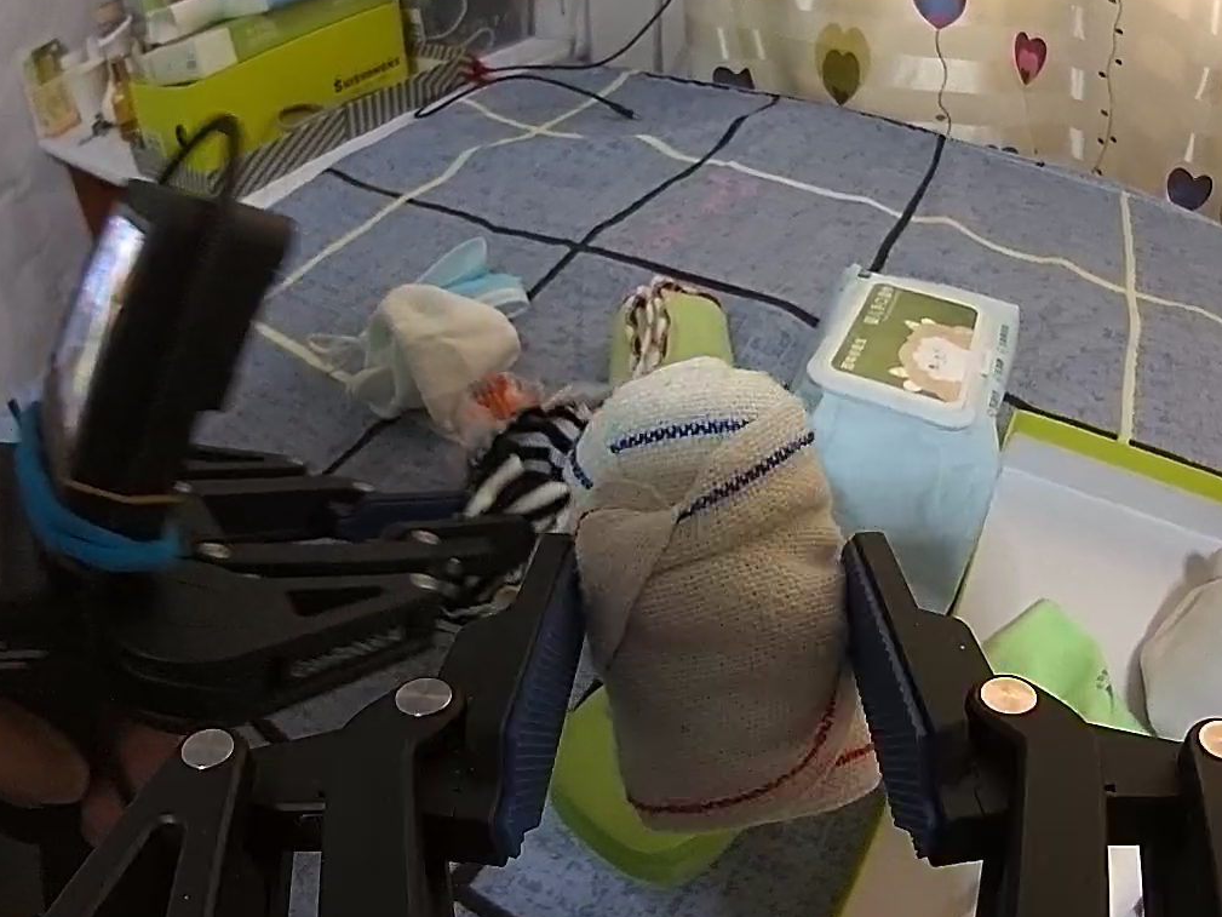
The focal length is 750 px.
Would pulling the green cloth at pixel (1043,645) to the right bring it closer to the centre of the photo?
No
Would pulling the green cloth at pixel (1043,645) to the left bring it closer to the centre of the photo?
Yes
